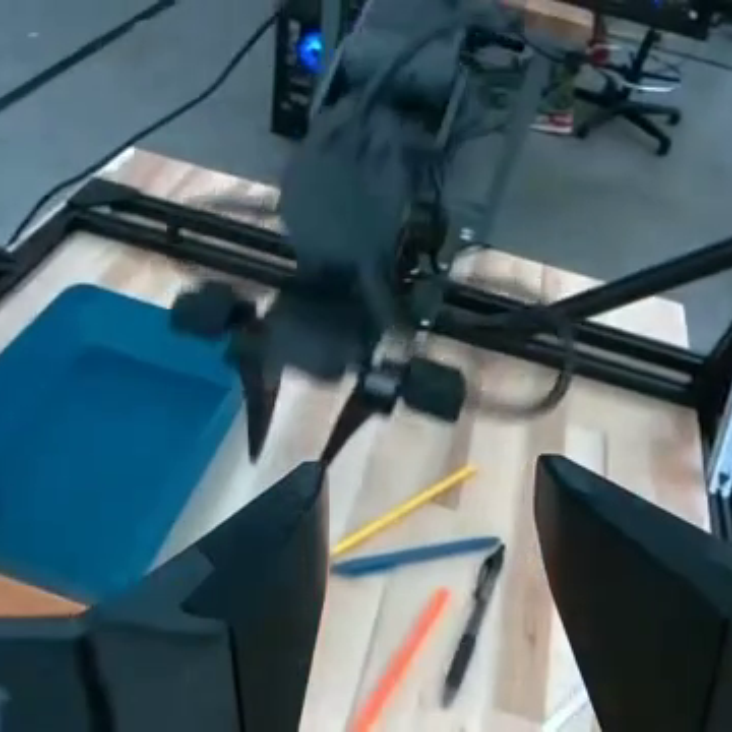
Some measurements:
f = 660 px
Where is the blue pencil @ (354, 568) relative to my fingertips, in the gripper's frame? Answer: Left: 2.2cm; down: 26.6cm; forward: 33.8cm.
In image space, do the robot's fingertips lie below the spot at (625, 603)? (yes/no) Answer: No.
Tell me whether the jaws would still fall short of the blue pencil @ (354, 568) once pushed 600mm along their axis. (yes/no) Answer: No.
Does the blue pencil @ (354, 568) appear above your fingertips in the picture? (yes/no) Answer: No.
